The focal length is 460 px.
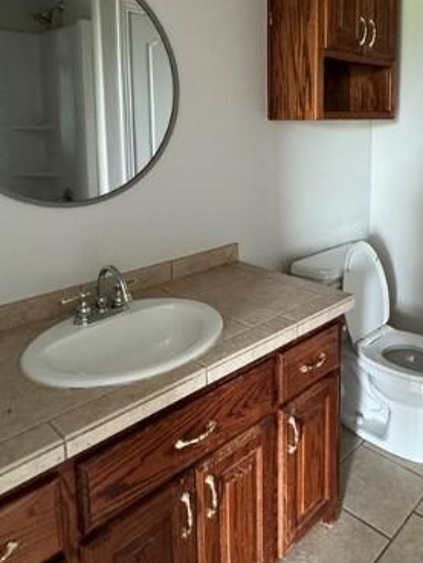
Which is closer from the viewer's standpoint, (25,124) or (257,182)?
(25,124)

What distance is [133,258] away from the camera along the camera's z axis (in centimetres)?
155

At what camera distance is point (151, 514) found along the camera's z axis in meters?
1.13

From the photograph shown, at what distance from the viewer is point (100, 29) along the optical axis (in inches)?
50.0

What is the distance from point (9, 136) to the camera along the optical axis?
48.3 inches

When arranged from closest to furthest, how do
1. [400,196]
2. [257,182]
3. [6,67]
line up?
[6,67] → [257,182] → [400,196]

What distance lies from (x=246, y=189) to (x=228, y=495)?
1008 millimetres

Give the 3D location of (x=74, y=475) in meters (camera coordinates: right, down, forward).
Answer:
(-0.23, 0.33, 0.98)

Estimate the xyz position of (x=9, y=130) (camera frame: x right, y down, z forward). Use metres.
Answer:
(-0.51, -0.40, 1.22)

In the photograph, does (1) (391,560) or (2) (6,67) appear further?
(1) (391,560)

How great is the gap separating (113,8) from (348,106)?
1251mm

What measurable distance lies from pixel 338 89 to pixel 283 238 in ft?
2.61

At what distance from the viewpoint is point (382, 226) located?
2372 mm

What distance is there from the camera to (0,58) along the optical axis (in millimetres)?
1164

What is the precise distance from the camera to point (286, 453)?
4.67 ft

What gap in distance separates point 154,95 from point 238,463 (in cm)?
108

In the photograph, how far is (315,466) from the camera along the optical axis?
156 centimetres

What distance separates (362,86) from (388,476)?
1701 millimetres

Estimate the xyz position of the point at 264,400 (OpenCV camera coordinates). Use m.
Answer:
(0.15, 0.29, 1.30)

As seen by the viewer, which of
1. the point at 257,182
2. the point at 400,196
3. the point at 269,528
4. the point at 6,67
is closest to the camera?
the point at 6,67

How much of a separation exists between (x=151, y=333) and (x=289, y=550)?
0.81 metres

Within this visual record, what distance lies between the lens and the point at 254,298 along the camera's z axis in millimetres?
1452

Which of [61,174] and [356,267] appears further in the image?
[356,267]
